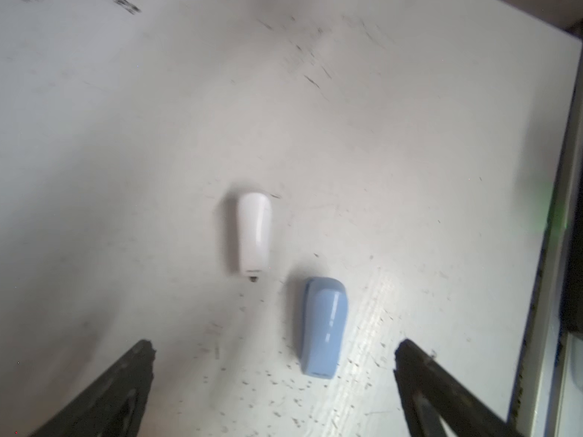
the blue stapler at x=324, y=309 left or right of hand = right
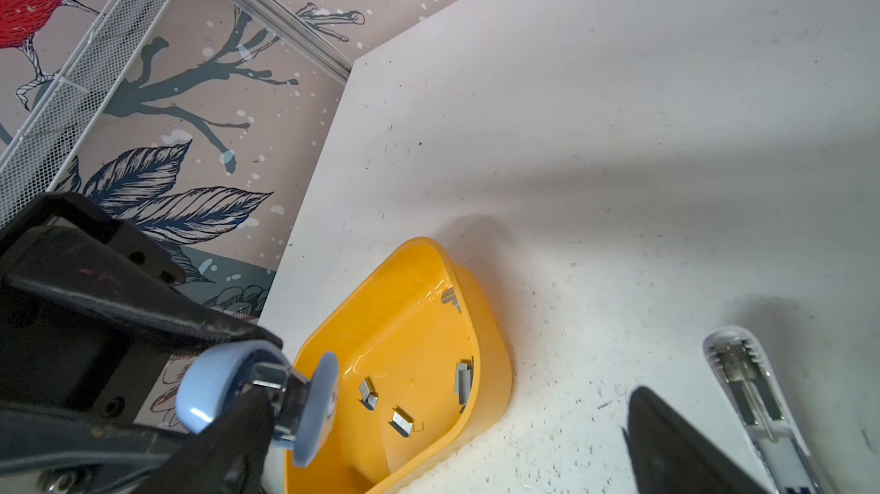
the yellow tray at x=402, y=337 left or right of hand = left
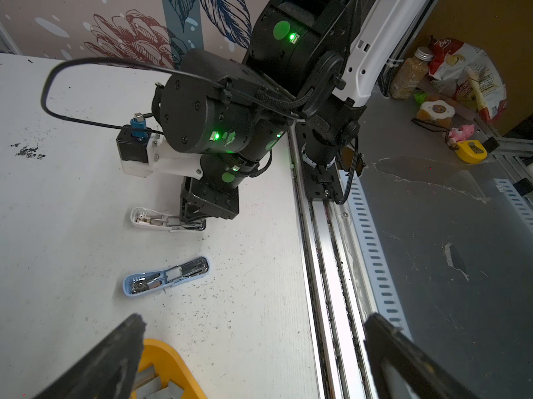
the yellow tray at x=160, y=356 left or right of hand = left
